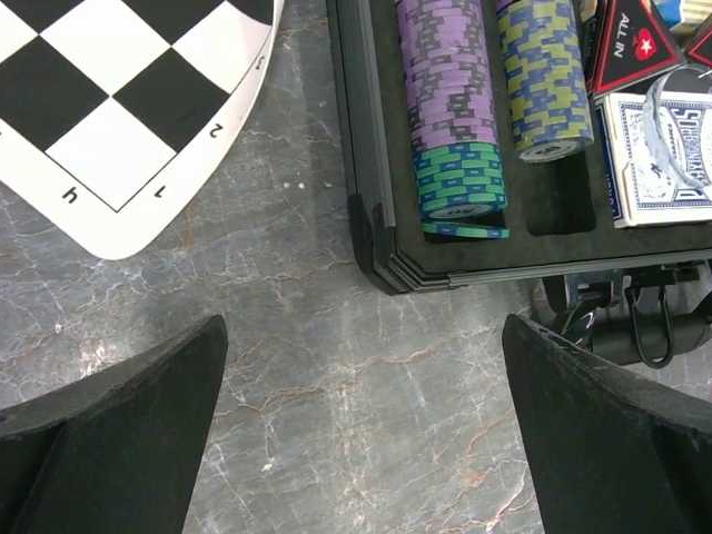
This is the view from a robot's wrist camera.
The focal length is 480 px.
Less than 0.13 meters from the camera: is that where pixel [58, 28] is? nope
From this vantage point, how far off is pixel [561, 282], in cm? Maybe 22.3 centimeters.
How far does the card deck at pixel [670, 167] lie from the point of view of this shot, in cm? Depth: 23.3 centimeters.
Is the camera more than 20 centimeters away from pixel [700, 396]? yep
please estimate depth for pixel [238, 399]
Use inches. That's 8.6 inches.
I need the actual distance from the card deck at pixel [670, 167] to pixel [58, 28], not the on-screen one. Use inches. They're about 11.5 inches apart.
